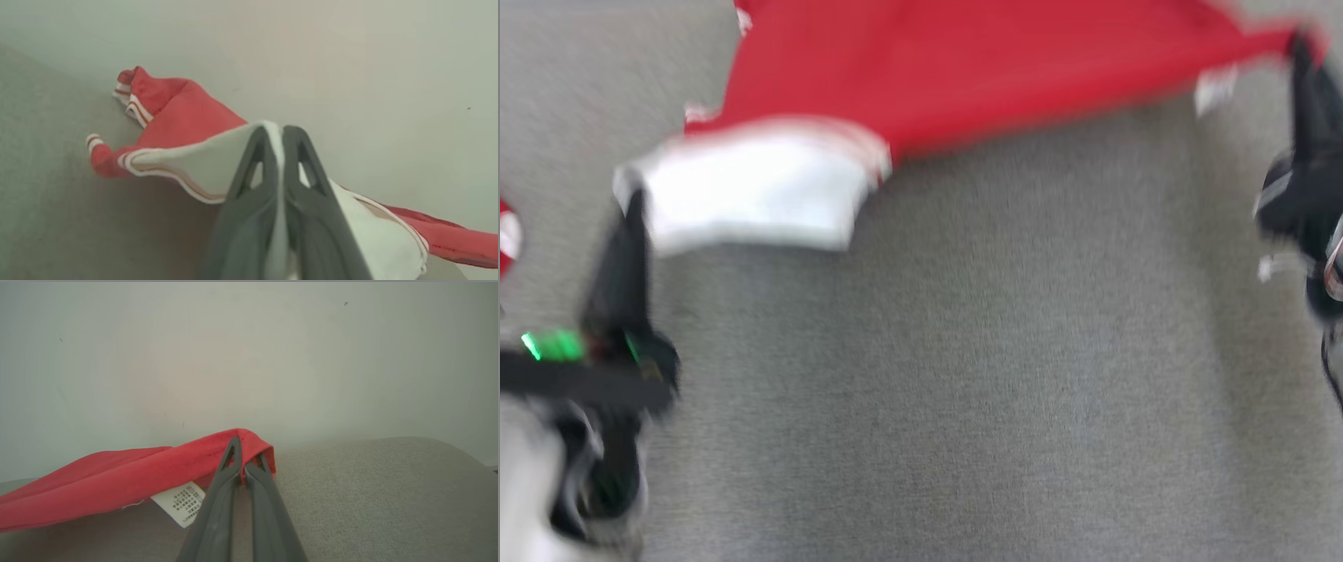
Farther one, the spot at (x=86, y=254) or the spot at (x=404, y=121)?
the spot at (x=404, y=121)

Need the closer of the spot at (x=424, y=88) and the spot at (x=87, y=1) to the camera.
the spot at (x=87, y=1)

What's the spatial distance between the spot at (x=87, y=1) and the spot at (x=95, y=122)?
about 0.205 m

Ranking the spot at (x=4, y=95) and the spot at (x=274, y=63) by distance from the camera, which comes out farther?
the spot at (x=274, y=63)

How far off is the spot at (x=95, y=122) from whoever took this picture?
about 0.295 m

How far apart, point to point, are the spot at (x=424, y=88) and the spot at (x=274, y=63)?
about 0.268 m

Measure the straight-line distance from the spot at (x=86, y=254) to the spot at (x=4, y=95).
about 0.121 m

